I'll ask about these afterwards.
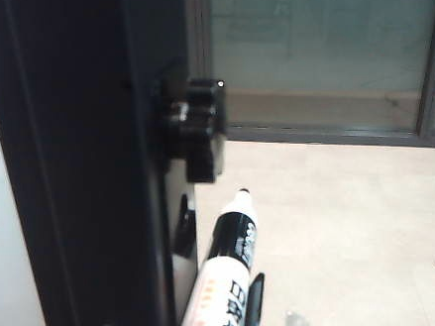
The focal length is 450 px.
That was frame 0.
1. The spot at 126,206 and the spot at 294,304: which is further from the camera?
The spot at 294,304 sits farther back.
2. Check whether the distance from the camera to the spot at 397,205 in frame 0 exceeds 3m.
No.
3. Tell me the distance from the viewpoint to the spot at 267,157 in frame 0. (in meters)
About 2.12m from the camera.
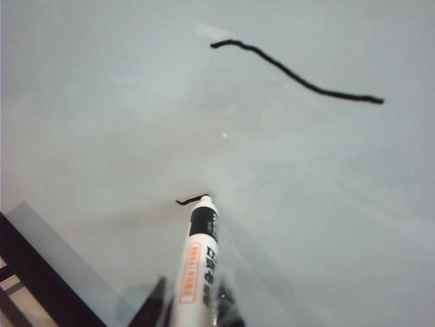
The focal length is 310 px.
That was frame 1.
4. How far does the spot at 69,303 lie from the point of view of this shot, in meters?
Close to 0.41m.
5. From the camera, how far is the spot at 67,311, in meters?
That's 0.40m.
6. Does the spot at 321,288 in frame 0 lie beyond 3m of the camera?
No.
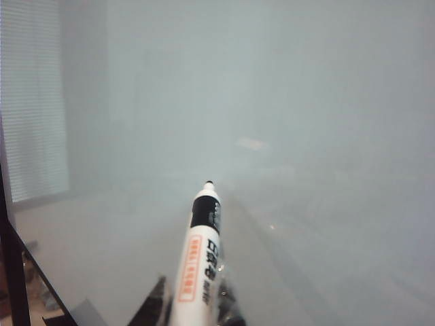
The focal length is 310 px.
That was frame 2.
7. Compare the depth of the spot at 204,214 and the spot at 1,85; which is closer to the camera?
The spot at 204,214 is nearer the lens.
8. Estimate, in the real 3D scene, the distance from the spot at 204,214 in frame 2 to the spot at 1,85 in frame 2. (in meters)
Roughly 0.51m.
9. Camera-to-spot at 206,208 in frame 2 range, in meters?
Its depth is about 0.15m.
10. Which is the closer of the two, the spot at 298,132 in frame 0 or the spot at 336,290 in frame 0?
the spot at 336,290 in frame 0
